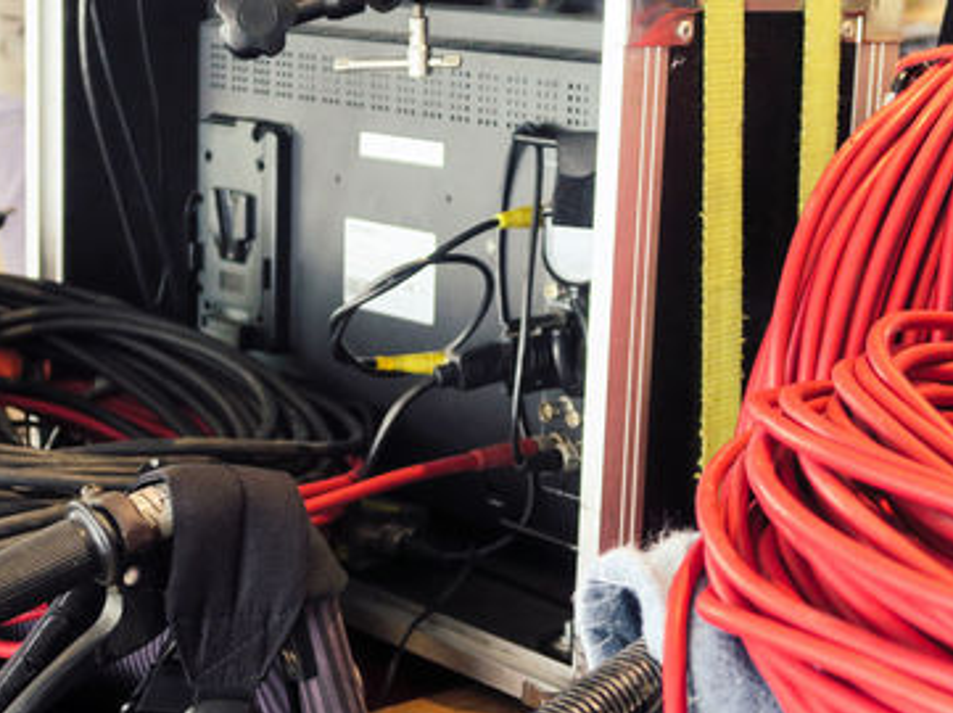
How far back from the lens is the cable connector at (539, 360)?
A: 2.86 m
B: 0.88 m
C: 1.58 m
C: 1.58 m
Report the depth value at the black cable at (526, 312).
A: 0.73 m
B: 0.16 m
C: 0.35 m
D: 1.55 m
D: 1.55 m
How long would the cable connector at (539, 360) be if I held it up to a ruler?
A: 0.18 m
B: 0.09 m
B: 0.09 m
